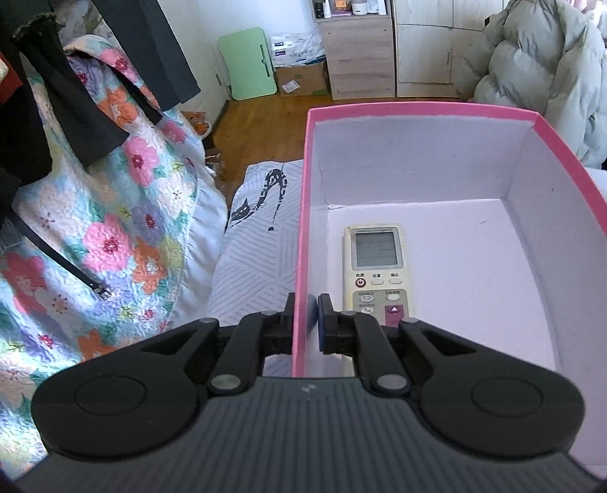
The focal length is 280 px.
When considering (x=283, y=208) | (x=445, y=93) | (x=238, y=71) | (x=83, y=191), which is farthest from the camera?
(x=238, y=71)

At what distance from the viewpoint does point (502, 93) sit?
690 mm

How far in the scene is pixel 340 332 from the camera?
97mm

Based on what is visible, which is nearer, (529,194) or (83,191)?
(529,194)

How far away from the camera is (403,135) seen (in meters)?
0.203

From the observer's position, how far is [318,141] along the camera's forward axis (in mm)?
215

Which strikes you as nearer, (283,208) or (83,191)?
(283,208)

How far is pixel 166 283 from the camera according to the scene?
82.2 cm

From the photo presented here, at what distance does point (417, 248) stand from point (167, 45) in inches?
31.85

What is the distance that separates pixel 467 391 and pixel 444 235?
214 mm

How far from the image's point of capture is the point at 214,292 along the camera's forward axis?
24.3 centimetres

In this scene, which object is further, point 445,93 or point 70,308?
point 445,93

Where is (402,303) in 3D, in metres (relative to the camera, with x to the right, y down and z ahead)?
(0.073, 0.049, 0.194)

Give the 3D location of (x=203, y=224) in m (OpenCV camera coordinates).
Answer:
(-0.382, -0.049, 1.037)

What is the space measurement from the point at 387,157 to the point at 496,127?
10.3 centimetres

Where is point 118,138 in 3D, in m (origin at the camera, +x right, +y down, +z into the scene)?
(-0.515, -0.275, 0.628)

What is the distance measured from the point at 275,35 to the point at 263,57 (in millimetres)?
213

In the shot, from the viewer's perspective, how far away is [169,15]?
1.231m

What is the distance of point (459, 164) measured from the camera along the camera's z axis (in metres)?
0.218

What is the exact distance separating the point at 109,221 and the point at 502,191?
0.797 m

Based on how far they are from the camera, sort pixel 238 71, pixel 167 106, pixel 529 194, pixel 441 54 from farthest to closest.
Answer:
1. pixel 238 71
2. pixel 441 54
3. pixel 167 106
4. pixel 529 194

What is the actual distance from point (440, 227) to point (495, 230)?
0.062 m

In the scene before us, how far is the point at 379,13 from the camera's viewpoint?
132.5 centimetres
